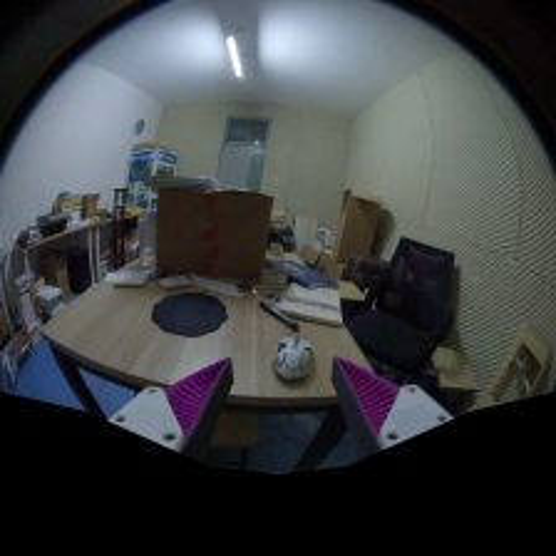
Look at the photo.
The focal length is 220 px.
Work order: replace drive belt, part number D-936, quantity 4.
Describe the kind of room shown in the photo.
A cluttered office or workroom
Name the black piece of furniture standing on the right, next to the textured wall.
An office chair
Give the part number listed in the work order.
The part number is D-936.
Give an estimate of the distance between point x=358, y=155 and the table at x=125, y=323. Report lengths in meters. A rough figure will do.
3.8
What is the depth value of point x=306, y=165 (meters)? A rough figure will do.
3.6
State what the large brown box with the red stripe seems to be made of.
Cardboard
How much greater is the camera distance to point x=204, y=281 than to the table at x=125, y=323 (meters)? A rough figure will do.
0.3
